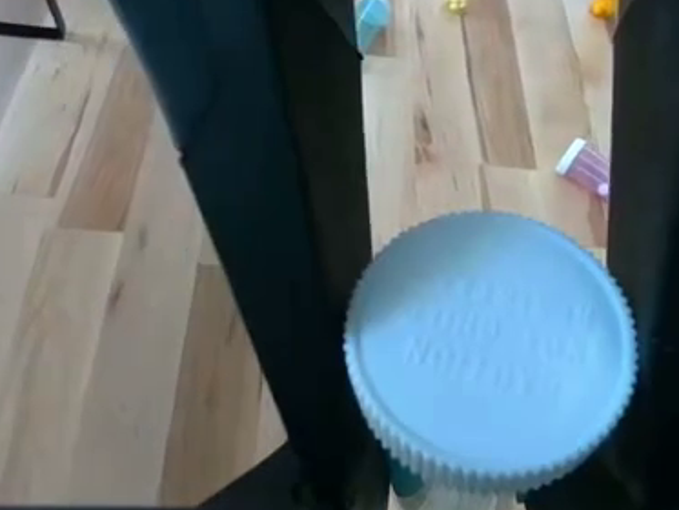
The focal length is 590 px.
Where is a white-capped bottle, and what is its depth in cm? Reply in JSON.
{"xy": [490, 374], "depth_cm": 6.1}
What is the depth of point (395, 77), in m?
0.439
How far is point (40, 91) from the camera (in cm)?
38.4
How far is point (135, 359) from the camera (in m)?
0.310
